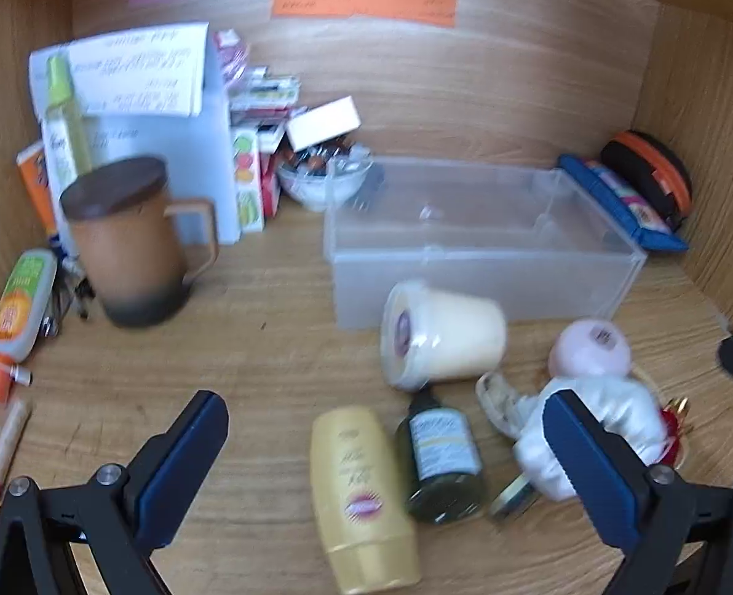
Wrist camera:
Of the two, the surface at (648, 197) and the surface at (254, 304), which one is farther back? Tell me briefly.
The surface at (648, 197) is more distant.
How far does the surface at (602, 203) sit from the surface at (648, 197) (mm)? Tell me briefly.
That's roughly 73 millimeters.
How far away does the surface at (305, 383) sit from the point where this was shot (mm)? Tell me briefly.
The camera is 240 millimeters from the surface at (305, 383).
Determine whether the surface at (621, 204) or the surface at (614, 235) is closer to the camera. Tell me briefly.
Closer: the surface at (614, 235)
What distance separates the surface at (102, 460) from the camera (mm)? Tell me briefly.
Close to 175 millimeters.
